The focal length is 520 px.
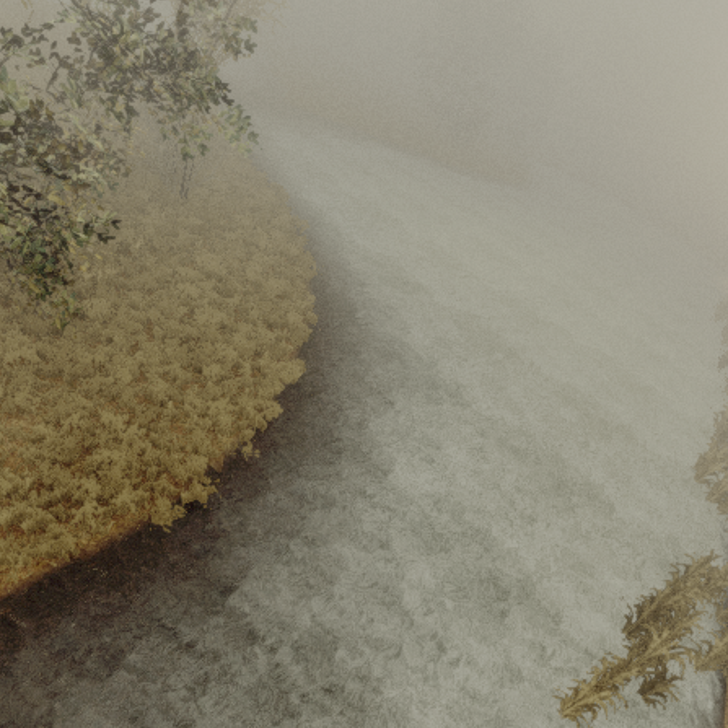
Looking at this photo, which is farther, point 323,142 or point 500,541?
point 323,142

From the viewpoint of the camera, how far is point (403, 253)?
83.2 feet

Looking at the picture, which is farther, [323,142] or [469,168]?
[469,168]

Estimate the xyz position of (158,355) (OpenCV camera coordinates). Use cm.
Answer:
(-496, -15, 1290)

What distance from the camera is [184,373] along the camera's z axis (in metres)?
12.5

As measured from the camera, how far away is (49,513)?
853cm

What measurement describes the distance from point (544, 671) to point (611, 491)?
7475 millimetres

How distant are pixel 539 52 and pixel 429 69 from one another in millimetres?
14752

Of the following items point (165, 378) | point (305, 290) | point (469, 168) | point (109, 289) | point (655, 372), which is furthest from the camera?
point (469, 168)

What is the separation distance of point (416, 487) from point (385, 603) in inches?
135

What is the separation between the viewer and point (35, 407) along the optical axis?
34.4 ft

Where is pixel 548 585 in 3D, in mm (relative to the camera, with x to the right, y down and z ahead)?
(4345, 5236, 11730)

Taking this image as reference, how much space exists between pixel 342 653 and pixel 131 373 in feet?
24.6

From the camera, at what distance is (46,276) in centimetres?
866

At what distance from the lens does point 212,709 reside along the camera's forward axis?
744 cm

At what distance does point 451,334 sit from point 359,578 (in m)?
12.0

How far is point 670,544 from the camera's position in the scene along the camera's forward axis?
14.6 meters

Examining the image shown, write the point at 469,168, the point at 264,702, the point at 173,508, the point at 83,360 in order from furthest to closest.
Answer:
the point at 469,168 > the point at 83,360 > the point at 173,508 > the point at 264,702

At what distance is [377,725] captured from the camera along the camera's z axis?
8.02 m

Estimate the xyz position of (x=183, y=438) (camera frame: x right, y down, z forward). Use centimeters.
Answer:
(-389, 166, 1130)

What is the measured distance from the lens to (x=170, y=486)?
9.87 m

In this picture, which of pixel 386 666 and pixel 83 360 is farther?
pixel 83 360
